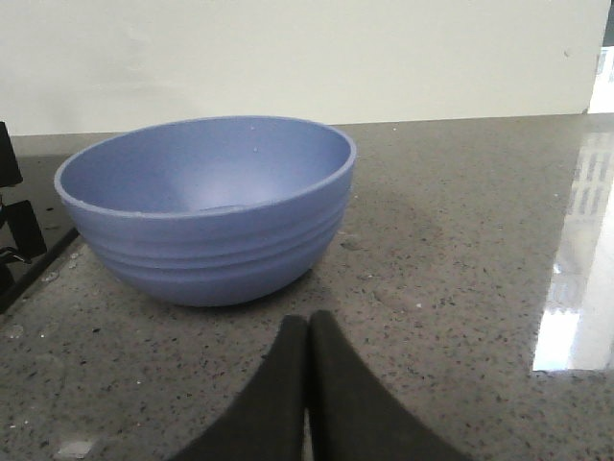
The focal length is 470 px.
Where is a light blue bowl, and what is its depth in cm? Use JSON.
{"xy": [207, 211], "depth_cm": 18.1}
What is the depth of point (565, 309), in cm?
23.5
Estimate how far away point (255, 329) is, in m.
0.229
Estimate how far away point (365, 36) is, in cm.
50.8
